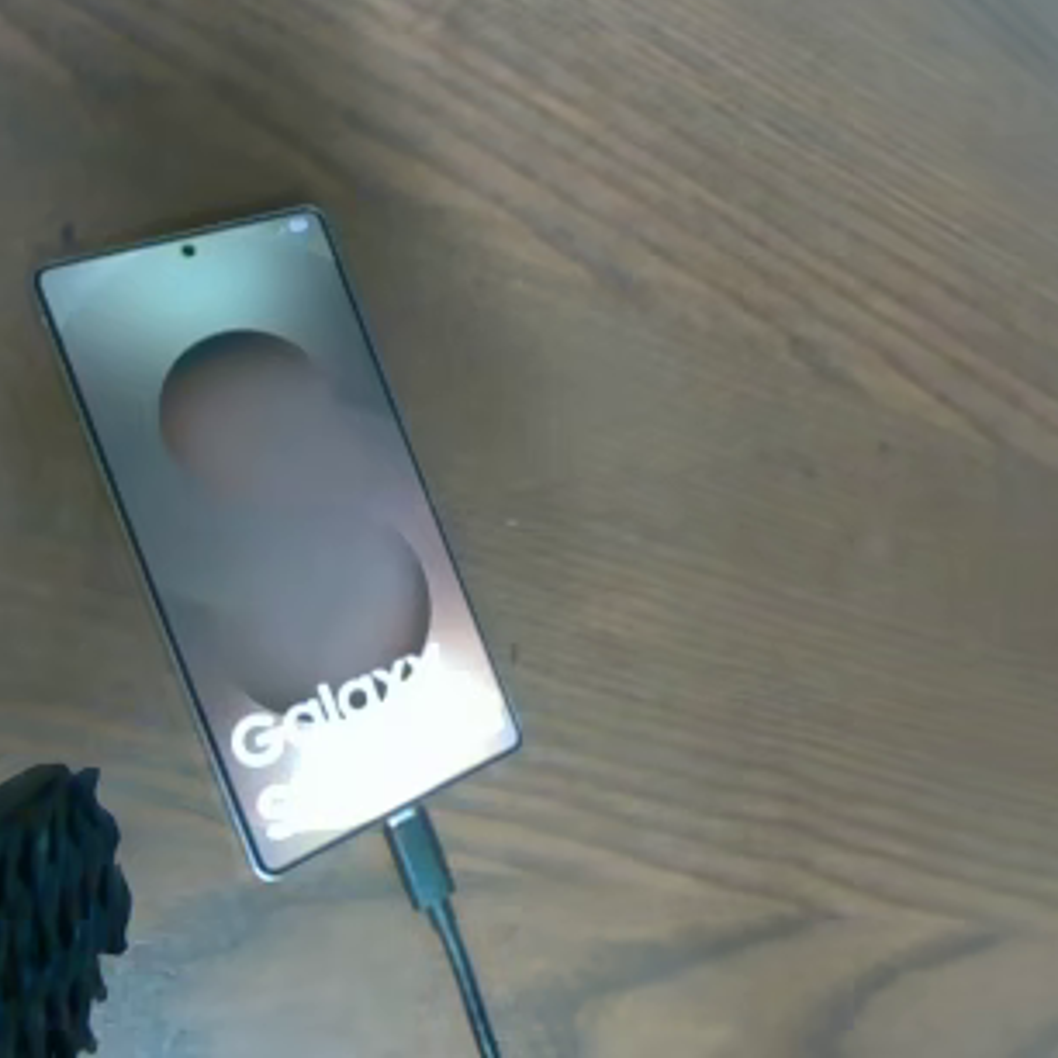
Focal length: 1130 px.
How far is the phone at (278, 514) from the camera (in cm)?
29.2
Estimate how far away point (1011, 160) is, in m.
0.496
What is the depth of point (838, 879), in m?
0.369
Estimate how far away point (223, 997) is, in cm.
26.9
